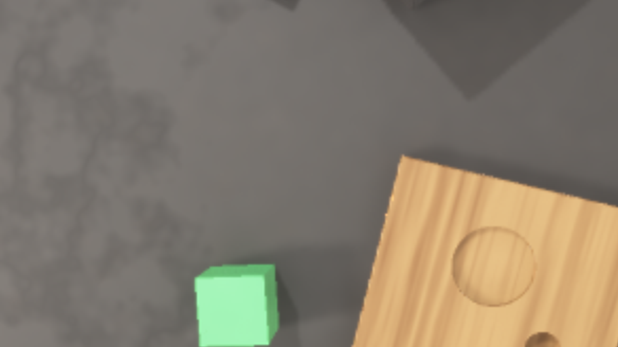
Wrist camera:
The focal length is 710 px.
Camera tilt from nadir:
6°
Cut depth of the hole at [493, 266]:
0.3 cm
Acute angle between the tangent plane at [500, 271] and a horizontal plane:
0°
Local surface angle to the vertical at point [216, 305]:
90°
